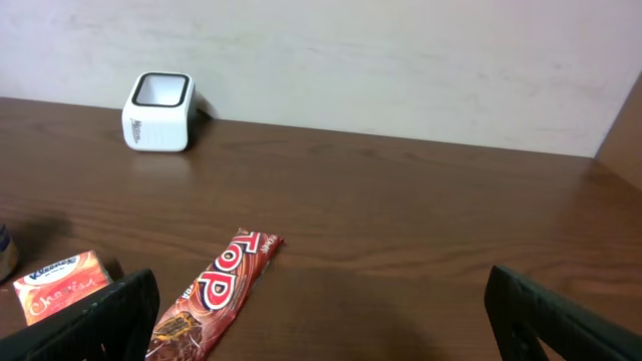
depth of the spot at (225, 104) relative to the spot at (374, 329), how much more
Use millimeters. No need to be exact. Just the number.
325

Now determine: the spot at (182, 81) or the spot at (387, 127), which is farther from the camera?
spot at (387, 127)

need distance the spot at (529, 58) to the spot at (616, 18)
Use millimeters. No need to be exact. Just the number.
131

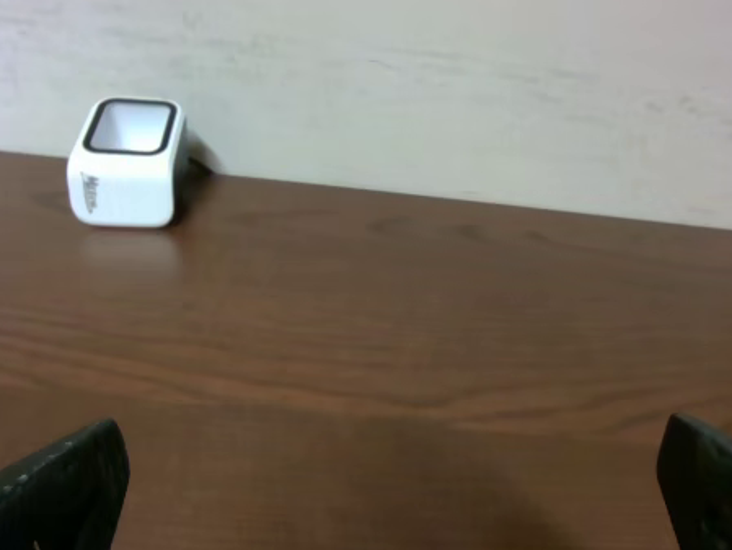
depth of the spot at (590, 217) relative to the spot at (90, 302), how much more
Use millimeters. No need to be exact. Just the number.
215

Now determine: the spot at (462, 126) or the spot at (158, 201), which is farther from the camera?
spot at (462, 126)

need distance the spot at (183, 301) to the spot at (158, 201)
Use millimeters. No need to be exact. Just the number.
121

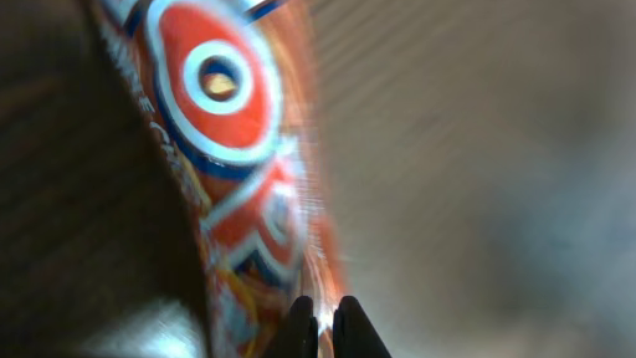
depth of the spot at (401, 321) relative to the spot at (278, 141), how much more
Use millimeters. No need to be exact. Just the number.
35

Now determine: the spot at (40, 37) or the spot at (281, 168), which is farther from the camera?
spot at (281, 168)

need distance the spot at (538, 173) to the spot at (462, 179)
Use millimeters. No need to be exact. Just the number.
45

